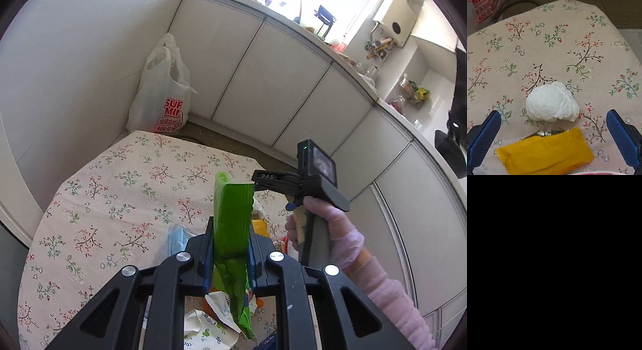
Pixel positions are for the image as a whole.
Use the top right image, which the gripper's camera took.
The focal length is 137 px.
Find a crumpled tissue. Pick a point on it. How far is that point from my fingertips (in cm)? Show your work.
Where the fingertips would meet: pixel (555, 112), depth: about 12.9 cm
Crumpled tissue: pixel (552, 104), depth: about 17.4 cm
Ahead = object depth - fingertip depth = 17.4 - 12.9 = 4.5 cm
Right of the fingertips: about -0.4 cm
Down from the fingertips: about 0.2 cm
Distance = sqrt(ahead^2 + right^2 + down^2) = sqrt(4.5^2 + (-0.4)^2 + 0.2^2) = 4.5 cm
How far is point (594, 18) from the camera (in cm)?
23.0
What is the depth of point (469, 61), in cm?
24.1
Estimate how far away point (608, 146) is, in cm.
16.2
